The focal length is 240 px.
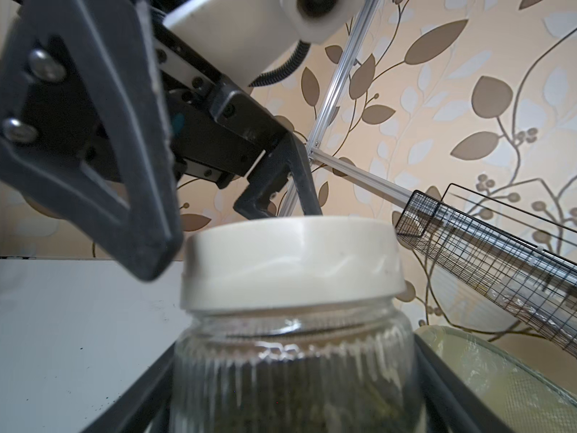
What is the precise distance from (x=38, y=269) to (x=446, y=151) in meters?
0.940

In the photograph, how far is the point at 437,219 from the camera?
1.774 feet

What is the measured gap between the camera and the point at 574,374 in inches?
15.28

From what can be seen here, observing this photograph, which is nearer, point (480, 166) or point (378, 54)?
point (480, 166)

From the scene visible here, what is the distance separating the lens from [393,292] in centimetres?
7.4

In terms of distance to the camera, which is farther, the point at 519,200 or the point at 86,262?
the point at 86,262

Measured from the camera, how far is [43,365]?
37.6cm

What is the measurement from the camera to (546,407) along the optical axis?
0.293 metres

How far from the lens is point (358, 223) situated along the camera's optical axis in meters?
0.069

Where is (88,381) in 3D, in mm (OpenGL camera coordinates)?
(-302, -232, -380)

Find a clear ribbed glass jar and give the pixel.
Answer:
(292, 374)

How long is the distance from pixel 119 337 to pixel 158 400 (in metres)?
0.484

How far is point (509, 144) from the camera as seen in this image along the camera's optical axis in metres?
0.488

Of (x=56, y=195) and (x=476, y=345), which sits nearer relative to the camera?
(x=56, y=195)

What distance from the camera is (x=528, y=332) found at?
43.3 centimetres

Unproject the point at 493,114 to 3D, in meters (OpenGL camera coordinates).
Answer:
(0.452, 0.209, -0.515)

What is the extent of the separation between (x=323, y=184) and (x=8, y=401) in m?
0.790

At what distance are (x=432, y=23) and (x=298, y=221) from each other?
2.819 ft
